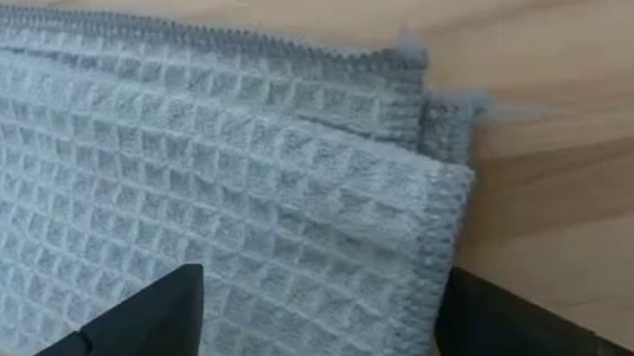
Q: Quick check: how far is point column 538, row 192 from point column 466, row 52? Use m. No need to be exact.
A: The distance is about 0.03m.
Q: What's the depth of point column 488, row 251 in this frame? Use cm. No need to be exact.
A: It's about 10cm away.
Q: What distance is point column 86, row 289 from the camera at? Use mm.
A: Estimated at 129mm.
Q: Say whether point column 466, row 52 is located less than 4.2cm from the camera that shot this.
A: No.
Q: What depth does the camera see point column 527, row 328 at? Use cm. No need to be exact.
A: Around 8cm.
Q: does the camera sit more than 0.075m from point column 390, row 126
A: Yes.
